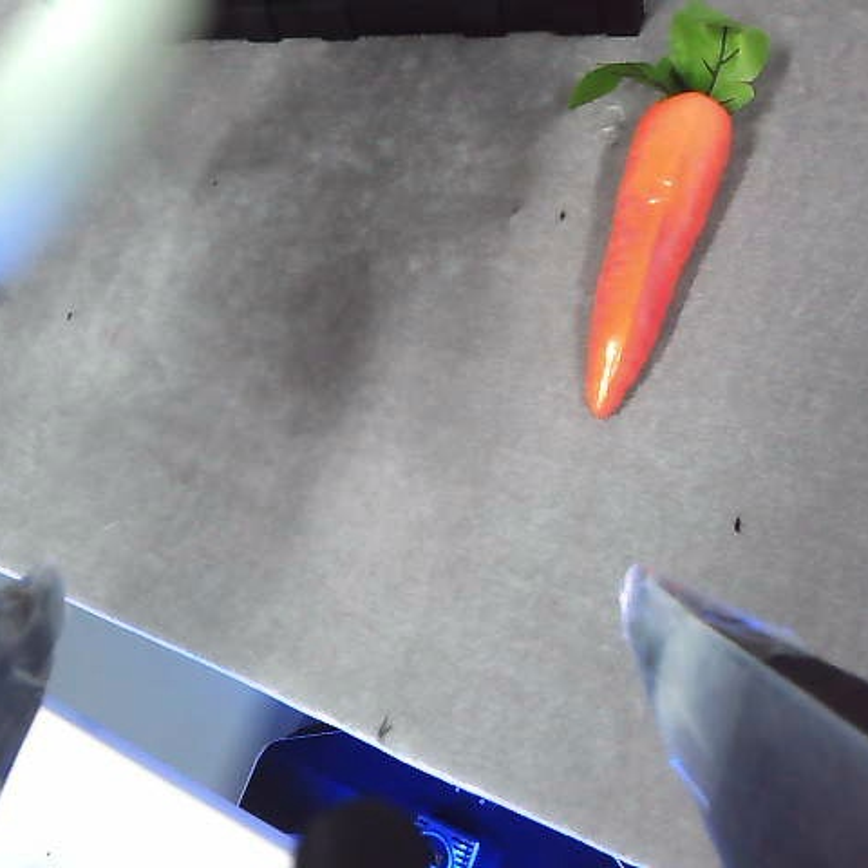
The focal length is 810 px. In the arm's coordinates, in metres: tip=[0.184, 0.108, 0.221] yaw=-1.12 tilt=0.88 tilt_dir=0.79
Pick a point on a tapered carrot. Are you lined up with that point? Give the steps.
Tapered carrot: pixel (648, 245)
Where the gripper would land if lowered straight down: (554, 724)
Gap right in the image ≈ 0.062 m
Gap up in the image ≈ 0.179 m
Image right, in the arm's axes = (cos(yaw), sin(yaw)) = (cos(-1.12), sin(-1.12)) = (0.436, -0.900)
Image up, in the arm's axes = (-sin(yaw), cos(yaw)) = (0.900, 0.436)
Move = gap right × image right + gap up × image up = 0.062 × (0.436, -0.900) + 0.179 × (0.900, 0.436) = (0.188, 0.022) m
New position = tip + move = (0.184, 0.108) + (0.188, 0.022) = (0.372, 0.130) m
Distance to move = √(0.188² + 0.022²) = 0.189 m
Lined up (within 0.02 m)? 0.189 ≥ 0.02, so no
